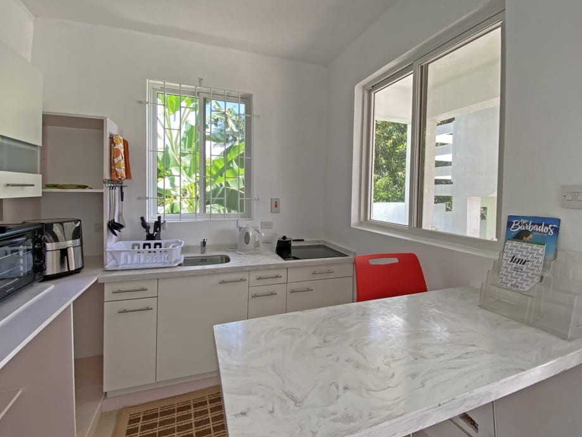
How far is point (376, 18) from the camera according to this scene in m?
2.09

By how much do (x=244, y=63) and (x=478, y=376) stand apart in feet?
8.94

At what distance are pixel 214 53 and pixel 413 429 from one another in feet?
9.18

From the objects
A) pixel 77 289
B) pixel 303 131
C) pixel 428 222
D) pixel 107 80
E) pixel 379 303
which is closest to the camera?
pixel 379 303

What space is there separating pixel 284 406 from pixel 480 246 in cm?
135

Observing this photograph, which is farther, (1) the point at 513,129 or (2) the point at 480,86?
(2) the point at 480,86

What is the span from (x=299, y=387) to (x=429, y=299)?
831 mm

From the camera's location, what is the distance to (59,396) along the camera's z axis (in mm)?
1304

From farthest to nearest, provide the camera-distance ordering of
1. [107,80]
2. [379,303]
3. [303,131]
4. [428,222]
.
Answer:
[303,131], [107,80], [428,222], [379,303]

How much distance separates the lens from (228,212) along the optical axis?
8.64 ft

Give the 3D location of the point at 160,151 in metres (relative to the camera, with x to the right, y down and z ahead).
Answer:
(-1.09, -0.56, 2.39)

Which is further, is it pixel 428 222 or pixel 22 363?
pixel 428 222

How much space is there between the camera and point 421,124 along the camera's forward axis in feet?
6.21

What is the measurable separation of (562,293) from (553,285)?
43mm

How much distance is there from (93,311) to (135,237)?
59 cm

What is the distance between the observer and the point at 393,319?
3.37ft

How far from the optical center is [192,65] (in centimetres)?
241

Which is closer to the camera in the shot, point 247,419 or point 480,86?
point 247,419

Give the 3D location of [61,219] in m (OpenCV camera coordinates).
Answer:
(-1.38, 0.01, 1.72)

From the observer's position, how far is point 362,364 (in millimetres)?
745

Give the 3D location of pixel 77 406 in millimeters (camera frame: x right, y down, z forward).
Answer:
(-1281, 1132, 1708)

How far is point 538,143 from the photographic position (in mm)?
1149

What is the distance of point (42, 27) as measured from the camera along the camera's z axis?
206 cm
